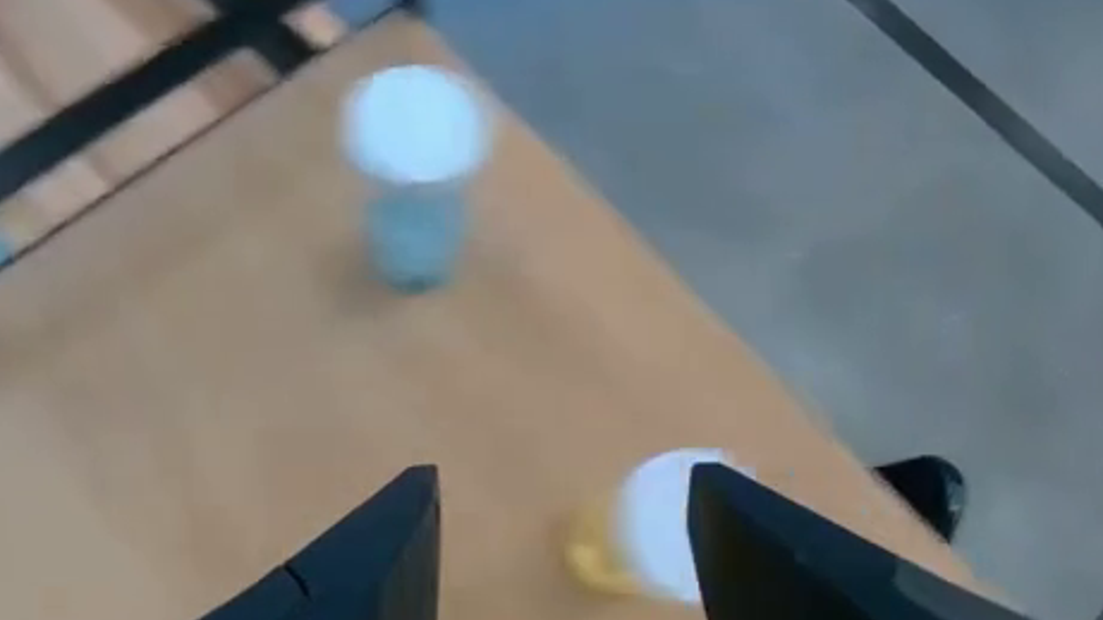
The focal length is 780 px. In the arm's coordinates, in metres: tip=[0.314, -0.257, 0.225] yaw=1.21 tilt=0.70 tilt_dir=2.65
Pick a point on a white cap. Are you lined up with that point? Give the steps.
White cap: pixel (417, 132)
Going straight down, the gripper lands at: (511, 552)
Error right in the picture ≈ -0.026 m
Error up in the picture ≈ 0.071 m
Picture right, in the arm's axes = (cos(yaw), sin(yaw)) = (cos(1.21), sin(1.21)) = (0.353, 0.936)
Picture up, in the arm's axes = (-sin(yaw), cos(yaw)) = (-0.936, 0.353)
Move = error right × picture right + error up × picture up = -0.026 × (0.353, 0.936) + 0.071 × (-0.936, 0.353) = (-0.076, 0.001) m
Goal = tip + move = (0.314, -0.257) + (-0.076, 0.001) = (0.238, -0.256) m
Distance to move = √((-0.076)² + 0.001²) = 0.076 m
Lined up (within 0.02 m)? 0.076 ≥ 0.02, so no
